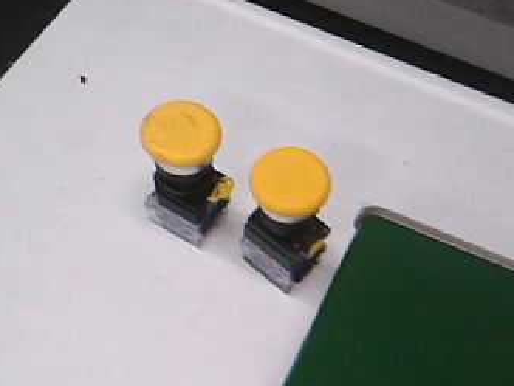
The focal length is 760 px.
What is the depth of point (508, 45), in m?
0.47
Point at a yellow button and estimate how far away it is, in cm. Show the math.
Location: (180, 130)
Edges: (141, 134), (222, 134)
Apparent span = 222 - 141 = 81 px
True span ≈ 3.7 cm
Depth = focal length × true span / apparent span = 760 × 3.7 / 81 = 34.7 cm
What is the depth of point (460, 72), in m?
0.49
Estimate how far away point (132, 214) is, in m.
0.42
